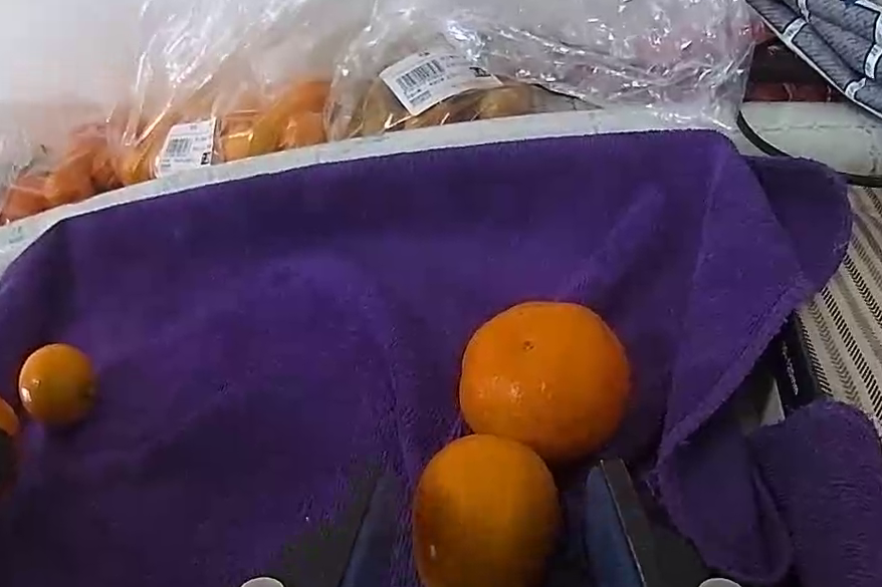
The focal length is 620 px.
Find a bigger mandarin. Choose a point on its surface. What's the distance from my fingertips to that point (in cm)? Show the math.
Where the fingertips would meet: pixel (493, 490), depth ≈ 12.9 cm
Bigger mandarin: pixel (544, 379), depth ≈ 14.0 cm
Ahead = object depth - fingertip depth = 14.0 - 12.9 = 1.1 cm
Right of the fingertips ≈ 1.2 cm
Down from the fingertips ≈ -2.3 cm
Straight-line distance = sqrt(ahead^2 + right^2 + down^2) = sqrt(1.1^2 + 1.2^2 + (-2.3)^2) = 2.8 cm
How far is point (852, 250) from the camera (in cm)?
20.6
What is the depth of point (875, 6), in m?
0.195
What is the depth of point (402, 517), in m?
0.153
